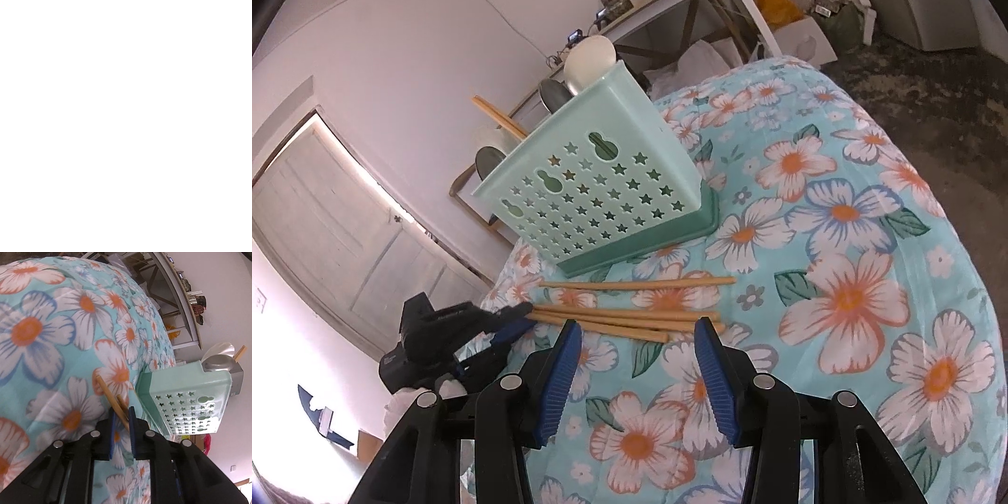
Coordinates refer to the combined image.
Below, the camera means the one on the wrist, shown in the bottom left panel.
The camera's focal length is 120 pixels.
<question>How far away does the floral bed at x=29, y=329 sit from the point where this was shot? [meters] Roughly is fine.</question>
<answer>0.05 meters.</answer>
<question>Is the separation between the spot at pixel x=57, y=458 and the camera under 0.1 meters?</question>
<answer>Yes.</answer>
